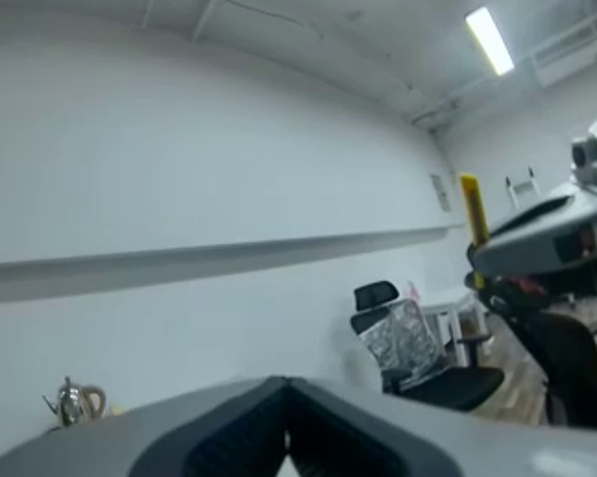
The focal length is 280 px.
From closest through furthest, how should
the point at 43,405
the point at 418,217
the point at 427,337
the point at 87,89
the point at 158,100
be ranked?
the point at 43,405 → the point at 87,89 → the point at 158,100 → the point at 427,337 → the point at 418,217

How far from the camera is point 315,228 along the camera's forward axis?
169.0 centimetres

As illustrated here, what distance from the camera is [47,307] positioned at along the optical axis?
2.773 ft

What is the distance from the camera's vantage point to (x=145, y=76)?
124.2 centimetres

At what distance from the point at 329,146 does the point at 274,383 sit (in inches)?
82.89

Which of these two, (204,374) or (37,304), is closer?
(37,304)

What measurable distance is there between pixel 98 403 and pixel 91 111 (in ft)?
4.092

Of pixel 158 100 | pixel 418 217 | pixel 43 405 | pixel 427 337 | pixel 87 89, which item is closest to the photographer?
pixel 43 405

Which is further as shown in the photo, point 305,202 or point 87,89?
point 305,202

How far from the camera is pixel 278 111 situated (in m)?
1.797

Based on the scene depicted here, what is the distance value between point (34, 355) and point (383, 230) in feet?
7.423

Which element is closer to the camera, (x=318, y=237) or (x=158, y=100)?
(x=158, y=100)

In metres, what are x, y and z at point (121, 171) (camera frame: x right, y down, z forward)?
(-0.759, -0.300, 1.059)

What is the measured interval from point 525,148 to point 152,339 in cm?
431.4

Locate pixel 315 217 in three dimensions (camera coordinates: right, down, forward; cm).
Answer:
(10.3, -13.2, 172.0)

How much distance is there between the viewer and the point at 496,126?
322.5 cm

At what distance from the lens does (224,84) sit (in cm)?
156.8

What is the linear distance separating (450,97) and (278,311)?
3.170 metres

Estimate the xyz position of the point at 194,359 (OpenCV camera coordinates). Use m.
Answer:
(-0.474, 0.560, 1.170)

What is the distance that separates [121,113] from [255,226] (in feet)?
2.845

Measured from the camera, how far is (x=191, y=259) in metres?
1.291

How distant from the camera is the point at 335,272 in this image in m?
1.876

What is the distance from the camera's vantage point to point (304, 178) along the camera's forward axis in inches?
69.23
